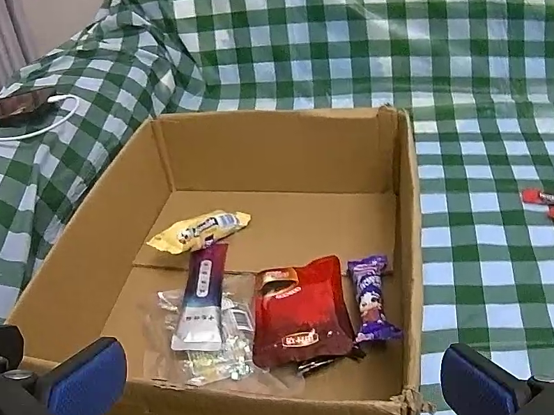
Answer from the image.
- A card covers exactly one half of the image, right or left. Which half must it be if the small purple candy located at x=364, y=271 is showing?
- Left.
- If the camera rolled a half turn around its lens axis, which side of the image would the small purple candy located at x=364, y=271 be on, right or left?
- Left.
